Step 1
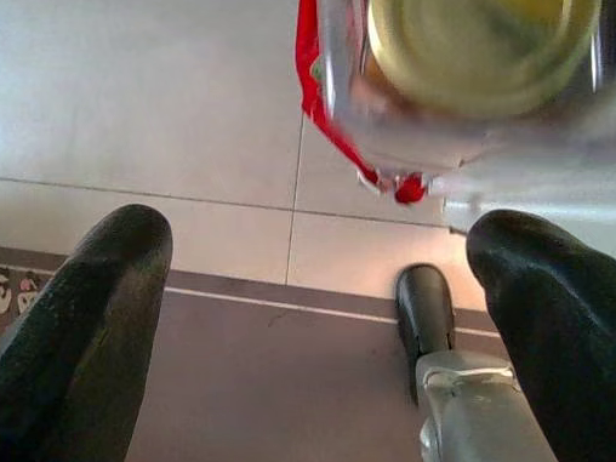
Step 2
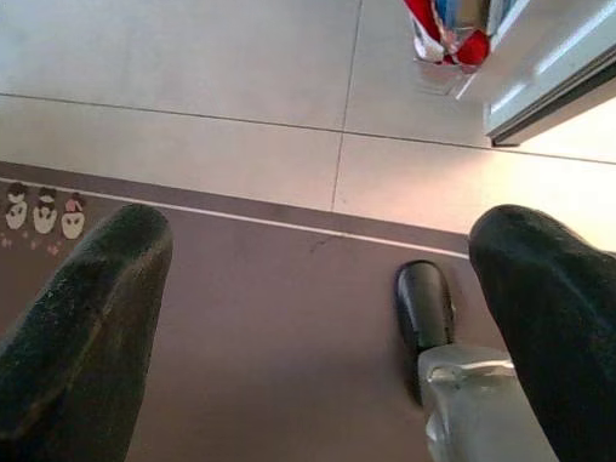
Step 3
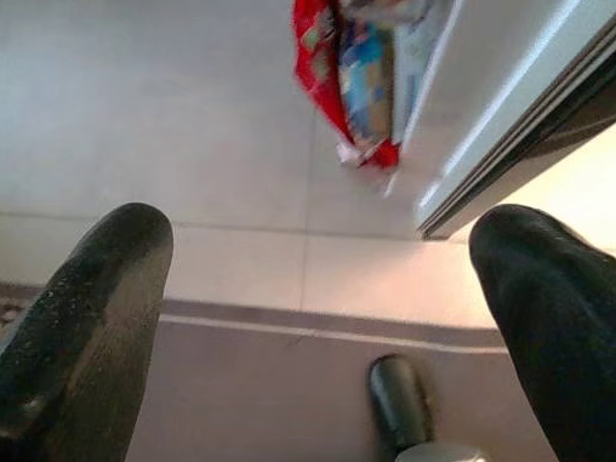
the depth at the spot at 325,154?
About 27.4 inches from the camera.
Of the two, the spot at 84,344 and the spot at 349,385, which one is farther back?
the spot at 349,385
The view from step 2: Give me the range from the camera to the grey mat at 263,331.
Depth: 27.0 inches.
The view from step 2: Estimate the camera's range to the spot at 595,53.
Around 10.7 inches.
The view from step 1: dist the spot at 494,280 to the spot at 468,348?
Around 23.6 inches, point to point.
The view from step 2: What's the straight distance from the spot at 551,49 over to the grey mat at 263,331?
I'd say 19.4 inches.
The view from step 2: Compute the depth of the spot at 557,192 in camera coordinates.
About 24.5 inches from the camera.
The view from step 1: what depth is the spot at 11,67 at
Roughly 26.2 inches.
